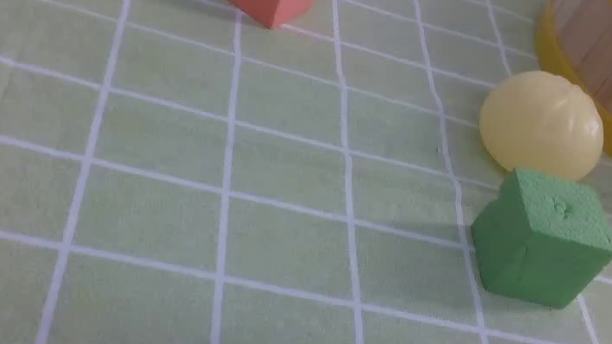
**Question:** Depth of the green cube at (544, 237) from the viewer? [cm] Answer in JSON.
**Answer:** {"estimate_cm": 25.9}

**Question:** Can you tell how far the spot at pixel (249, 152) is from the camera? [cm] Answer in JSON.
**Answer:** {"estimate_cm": 28.5}

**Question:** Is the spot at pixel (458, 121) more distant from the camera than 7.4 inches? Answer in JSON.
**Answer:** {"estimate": true}

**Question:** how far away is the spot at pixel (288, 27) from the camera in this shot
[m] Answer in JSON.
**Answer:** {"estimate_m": 0.355}

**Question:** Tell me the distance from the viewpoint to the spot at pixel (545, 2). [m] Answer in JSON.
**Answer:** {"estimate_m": 0.478}

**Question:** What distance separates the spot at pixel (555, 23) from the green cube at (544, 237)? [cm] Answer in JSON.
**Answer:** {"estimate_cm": 19.1}

